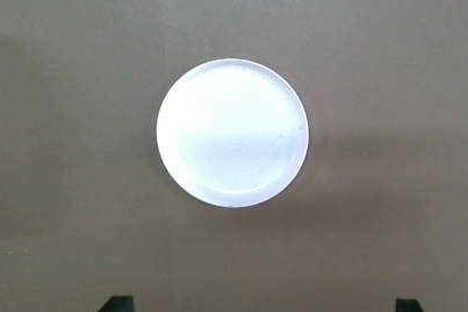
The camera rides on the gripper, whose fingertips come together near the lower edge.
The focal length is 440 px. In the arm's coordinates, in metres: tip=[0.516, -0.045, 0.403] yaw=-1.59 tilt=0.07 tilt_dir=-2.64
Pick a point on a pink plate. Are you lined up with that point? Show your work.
Pink plate: pixel (230, 133)
Going straight down, the gripper lands at: (276, 139)
Gap right in the image ≈ -0.057 m
Gap up in the image ≈ 0.010 m
Image right, in the arm's axes = (cos(yaw), sin(yaw)) = (cos(-1.59), sin(-1.59)) = (-0.019, -1.000)
Image up, in the arm's axes = (-sin(yaw), cos(yaw)) = (1.000, -0.019)
Move = gap right · image right + gap up · image up = -0.057 · (-0.019, -1.000) + 0.010 · (1.000, -0.019) = (0.011, 0.057) m
New position = tip + move = (0.516, -0.045) + (0.011, 0.057) = (0.527, 0.012) m
Length of the move = √(0.011² + 0.057²) = 0.058 m
Lined up (within 0.02 m)? 0.058 ≥ 0.02, so no
